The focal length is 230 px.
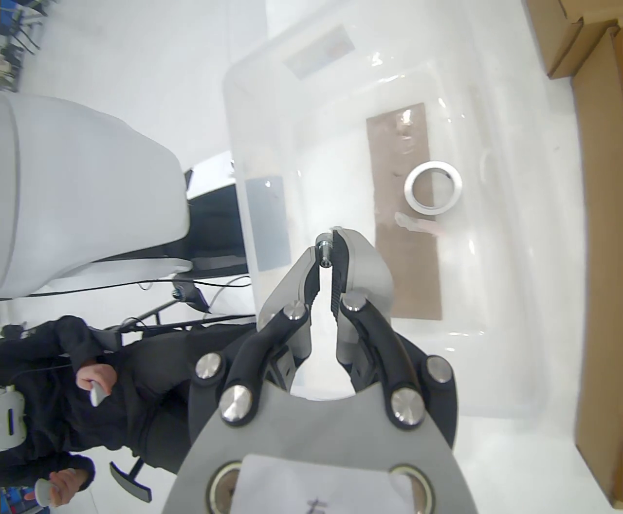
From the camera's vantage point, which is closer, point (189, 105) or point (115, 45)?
point (189, 105)

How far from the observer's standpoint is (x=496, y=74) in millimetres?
201

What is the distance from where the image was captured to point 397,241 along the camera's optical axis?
0.796 feet

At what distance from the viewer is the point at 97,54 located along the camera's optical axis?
72.76 inches

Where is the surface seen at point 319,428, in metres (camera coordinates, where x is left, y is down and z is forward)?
(0.000, 0.044, 0.055)

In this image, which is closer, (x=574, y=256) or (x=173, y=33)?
(x=574, y=256)

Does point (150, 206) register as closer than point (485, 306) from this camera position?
No

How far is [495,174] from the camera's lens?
0.206 meters

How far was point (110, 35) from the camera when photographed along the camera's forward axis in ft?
5.784

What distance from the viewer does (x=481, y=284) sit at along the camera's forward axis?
213 millimetres

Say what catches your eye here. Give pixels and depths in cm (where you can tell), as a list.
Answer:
- white ring [431,187]
- small metal bolt [324,253]: 12.3 cm
- clear plastic bin [253,122]
- brown card strip [408,273]: 23.9 cm

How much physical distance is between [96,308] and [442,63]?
2.641 metres

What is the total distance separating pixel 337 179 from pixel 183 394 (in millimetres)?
1007

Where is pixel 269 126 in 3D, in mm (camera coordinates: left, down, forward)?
(56, -139, 266)

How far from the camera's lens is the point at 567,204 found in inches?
7.27

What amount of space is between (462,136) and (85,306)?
2.846 m

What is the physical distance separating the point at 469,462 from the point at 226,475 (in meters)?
0.295

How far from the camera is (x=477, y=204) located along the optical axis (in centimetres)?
21.2
